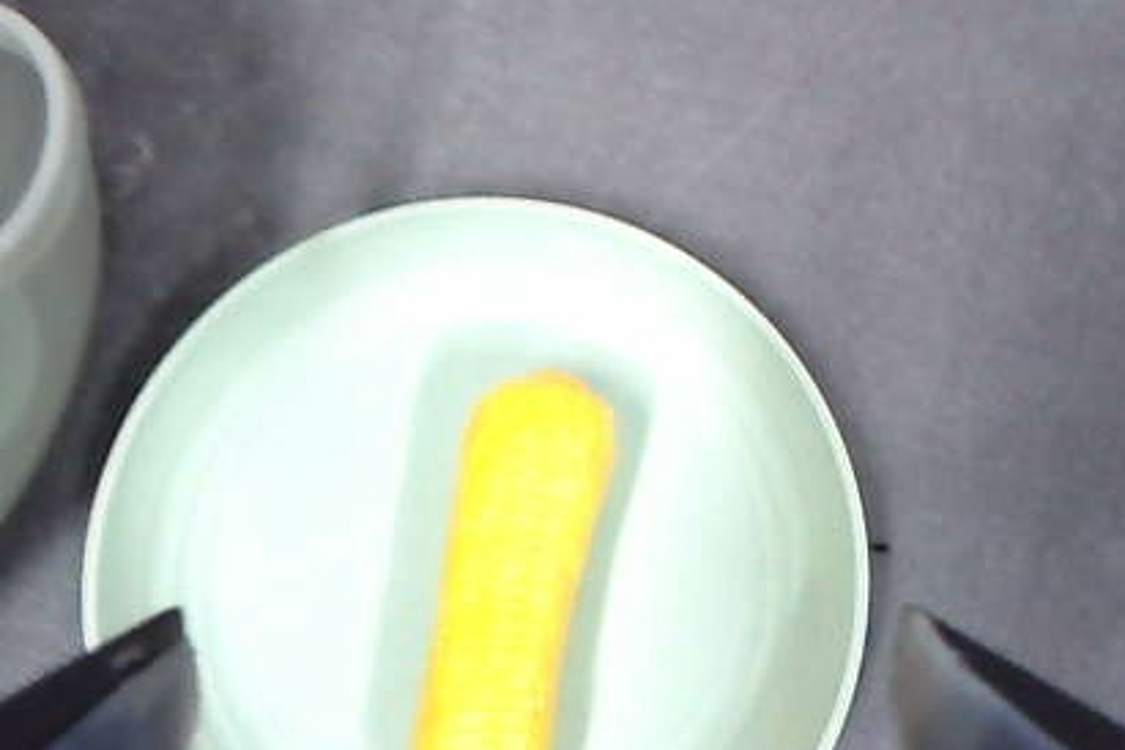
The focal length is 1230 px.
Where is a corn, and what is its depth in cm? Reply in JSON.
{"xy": [540, 444], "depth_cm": 31.1}
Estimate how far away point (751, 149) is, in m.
0.38
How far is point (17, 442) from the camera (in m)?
0.32
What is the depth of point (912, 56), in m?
0.39
